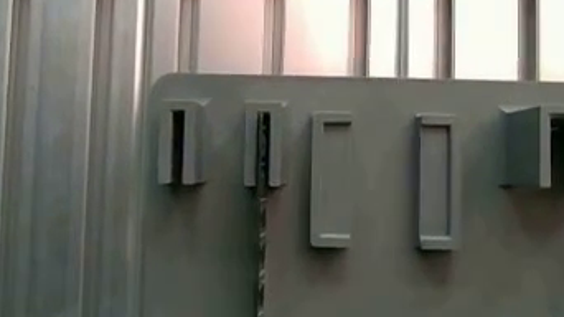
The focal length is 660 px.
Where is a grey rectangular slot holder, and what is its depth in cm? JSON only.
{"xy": [436, 127], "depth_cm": 28.6}
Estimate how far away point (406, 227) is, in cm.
29.2
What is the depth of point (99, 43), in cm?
30.6
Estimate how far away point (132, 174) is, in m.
0.30
